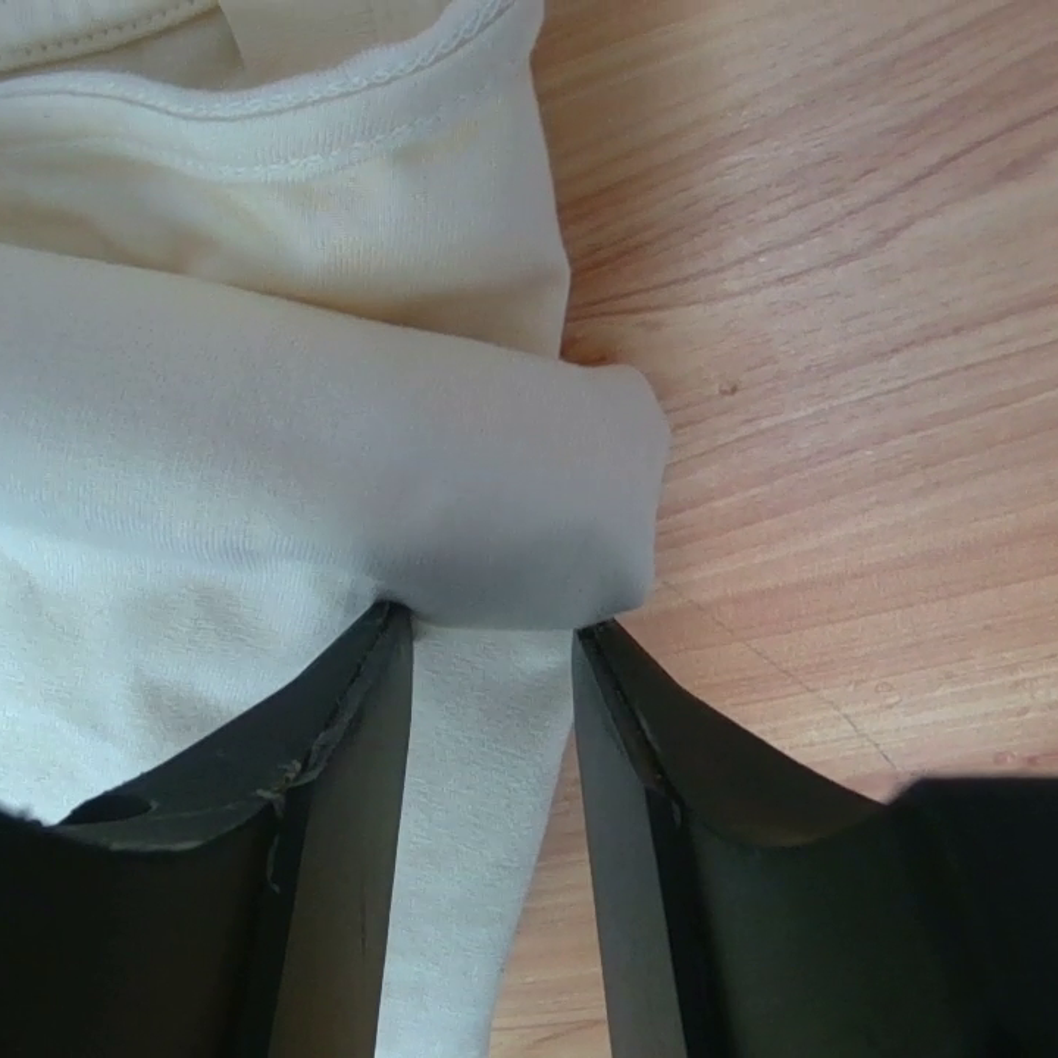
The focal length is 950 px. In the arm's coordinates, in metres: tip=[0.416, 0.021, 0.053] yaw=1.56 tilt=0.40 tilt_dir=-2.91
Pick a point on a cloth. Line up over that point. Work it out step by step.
Cloth: at (491, 772)
Spot straight below the gripper: (486, 635)
Error right in the image ~ 0.000 m
Error up in the image ~ -0.024 m
Image right, in the arm's axes = (cos(yaw), sin(yaw)) = (cos(1.56), sin(1.56)) = (0.011, 1.000)
Image up, in the arm's axes = (-sin(yaw), cos(yaw)) = (-1.000, 0.011)
Move = error right * image right + error up * image up = 0.000 * (0.011, 1.000) + (-0.024) * (-1.000, 0.011) = (0.024, 0.000) m
New position = tip + move = (0.416, 0.021) + (0.024, 0.000) = (0.440, 0.021) m
Length of the move = sqrt(0.024**2 + 0.000**2) = 0.024 m
Lined up to begin with (within 0.02 m)? 0.024 >= 0.02, so no
